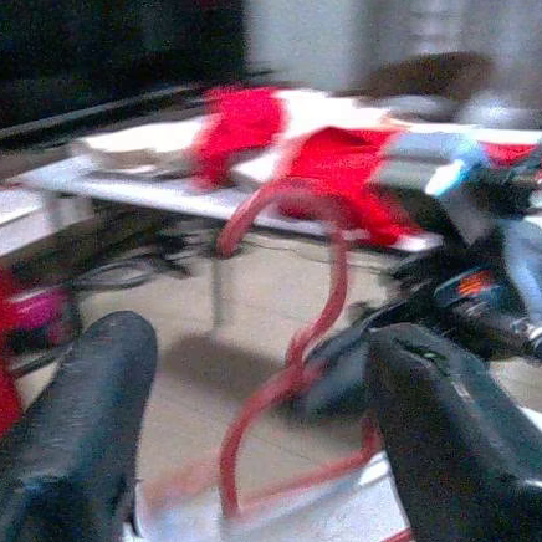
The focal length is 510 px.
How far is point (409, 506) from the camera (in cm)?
8.2
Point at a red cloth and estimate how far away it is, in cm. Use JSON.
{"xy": [249, 114], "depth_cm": 85.4}
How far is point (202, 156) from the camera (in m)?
0.83
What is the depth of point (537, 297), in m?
0.23
